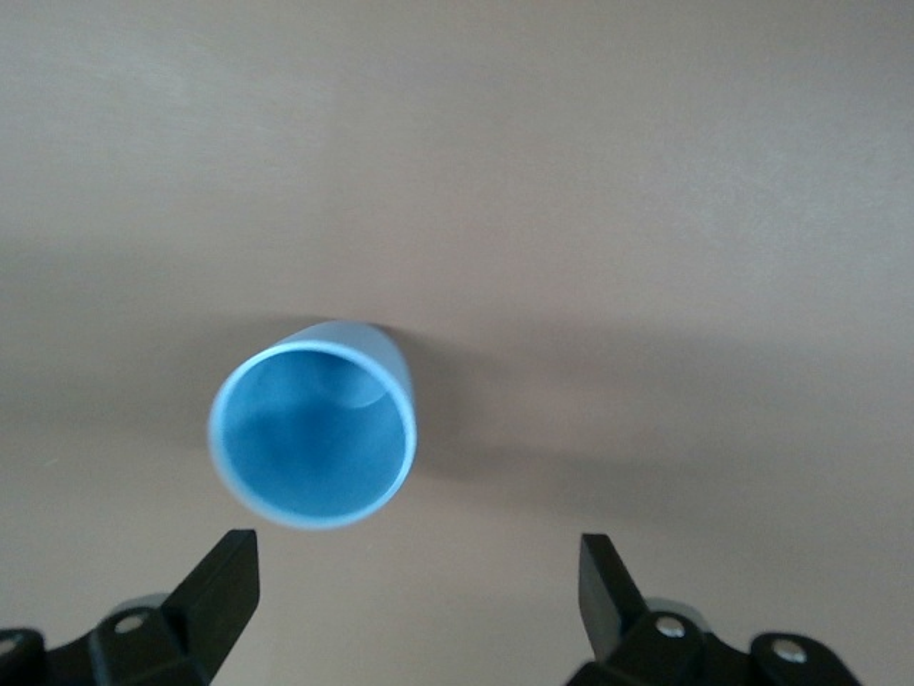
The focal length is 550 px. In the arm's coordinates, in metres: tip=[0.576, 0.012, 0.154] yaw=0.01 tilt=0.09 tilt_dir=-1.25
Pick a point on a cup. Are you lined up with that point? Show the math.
Cup: pixel (312, 422)
Where the gripper would land: (431, 390)
Error right in the image ≈ -0.065 m
Error up in the image ≈ -0.009 m
Image right, in the arm's axes = (cos(yaw), sin(yaw)) = (cos(0.01), sin(0.01)) = (1.000, 0.010)
Image up, in the arm's axes = (-sin(yaw), cos(yaw)) = (-0.010, 1.000)
Move = error right · image right + error up · image up = -0.065 · (1.000, 0.010) + (-0.009) · (-0.010, 1.000) = (-0.065, -0.010) m
New position = tip + move = (0.576, 0.012) + (-0.065, -0.010) = (0.511, 0.002) m
Distance to move = √((-0.065)² + (-0.010)²) = 0.066 m
Lined up (within 0.02 m)? 0.066 ≥ 0.02, so no
